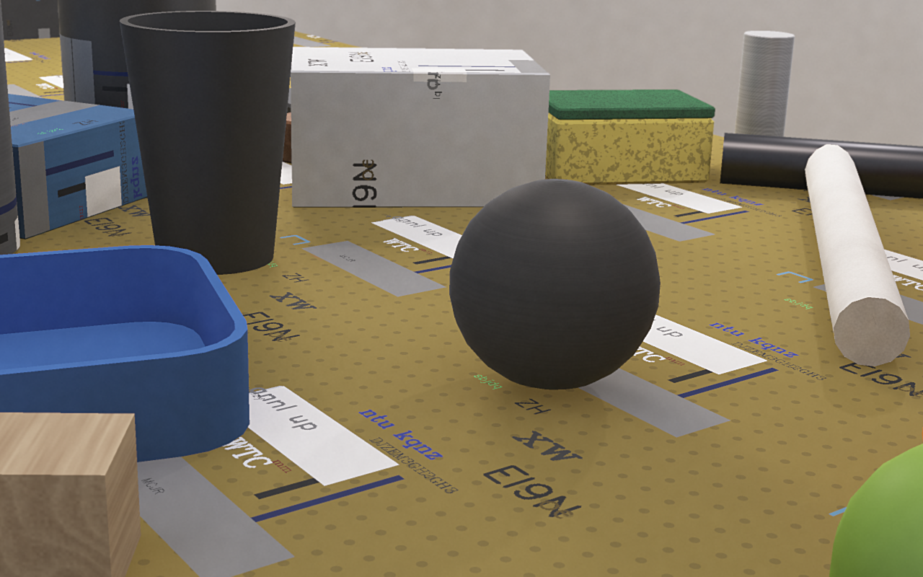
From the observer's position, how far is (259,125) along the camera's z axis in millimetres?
508

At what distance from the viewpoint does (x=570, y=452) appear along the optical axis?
37.7 cm

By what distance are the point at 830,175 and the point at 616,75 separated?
2.97 meters

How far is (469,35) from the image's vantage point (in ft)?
11.94

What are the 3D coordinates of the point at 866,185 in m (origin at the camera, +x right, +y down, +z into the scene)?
(0.208, -0.053, 0.674)

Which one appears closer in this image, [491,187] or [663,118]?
[491,187]

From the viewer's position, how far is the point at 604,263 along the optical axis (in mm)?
386

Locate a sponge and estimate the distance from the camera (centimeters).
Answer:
(629,137), 68.0 centimeters

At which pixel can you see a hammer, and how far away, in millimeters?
(841,225), 531 millimeters

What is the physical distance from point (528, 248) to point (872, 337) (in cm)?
13.5

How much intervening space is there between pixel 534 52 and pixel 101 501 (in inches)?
133.45

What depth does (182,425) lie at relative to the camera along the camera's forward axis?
1.194 ft

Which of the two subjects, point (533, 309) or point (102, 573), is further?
point (533, 309)

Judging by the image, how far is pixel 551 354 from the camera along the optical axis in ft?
1.28

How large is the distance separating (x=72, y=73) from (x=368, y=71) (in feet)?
0.56

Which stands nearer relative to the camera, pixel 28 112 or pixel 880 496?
pixel 880 496

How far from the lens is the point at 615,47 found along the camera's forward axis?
351.1cm

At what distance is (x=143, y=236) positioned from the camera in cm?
57.2

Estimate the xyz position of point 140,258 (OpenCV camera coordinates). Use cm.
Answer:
(-11.1, -1.0, 45.4)
